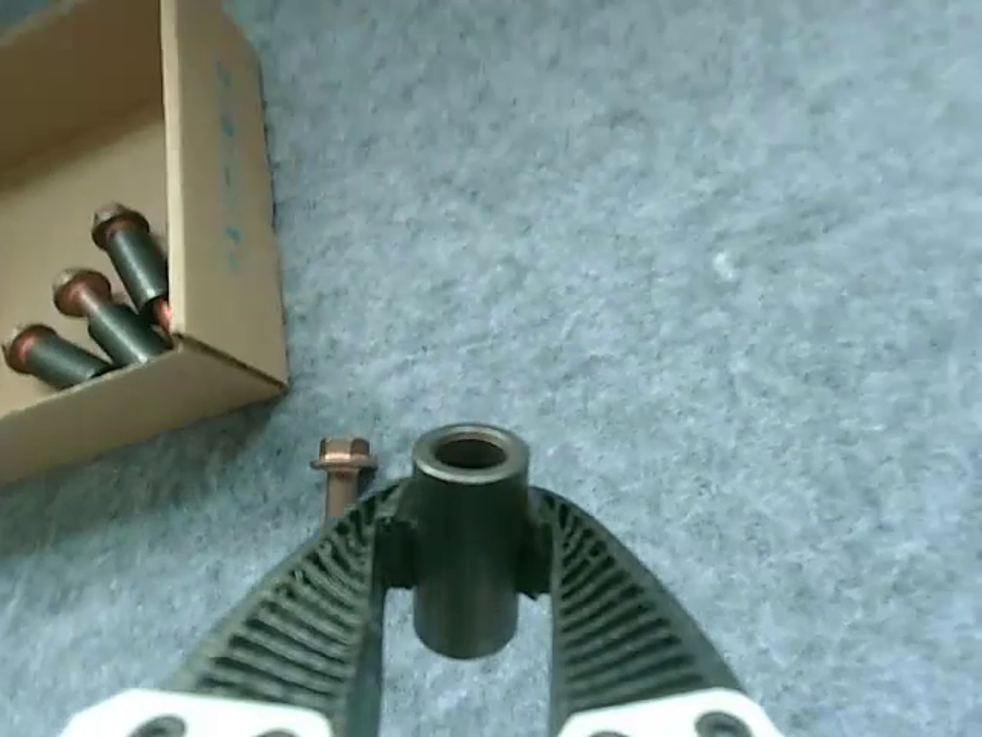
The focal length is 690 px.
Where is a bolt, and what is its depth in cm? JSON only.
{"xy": [341, 476], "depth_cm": 21.2}
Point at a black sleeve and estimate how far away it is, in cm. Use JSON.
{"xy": [465, 591], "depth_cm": 11.0}
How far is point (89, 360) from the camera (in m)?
0.25
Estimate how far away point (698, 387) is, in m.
0.20
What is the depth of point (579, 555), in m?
0.10
